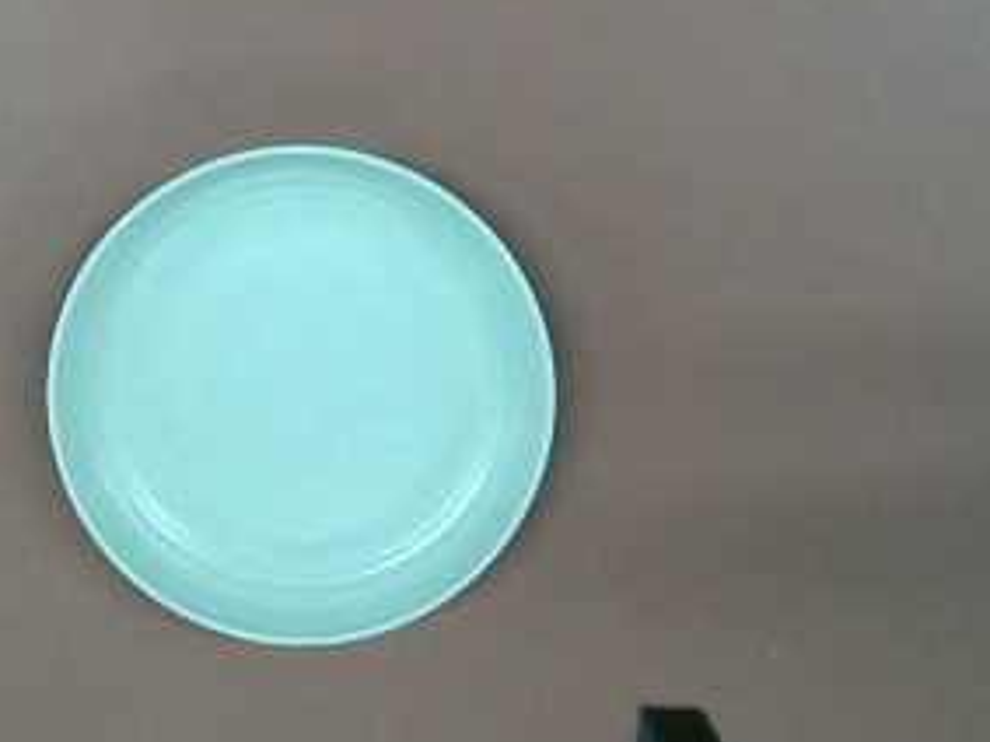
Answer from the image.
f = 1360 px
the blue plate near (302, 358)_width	197mm.
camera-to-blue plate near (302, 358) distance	548mm.
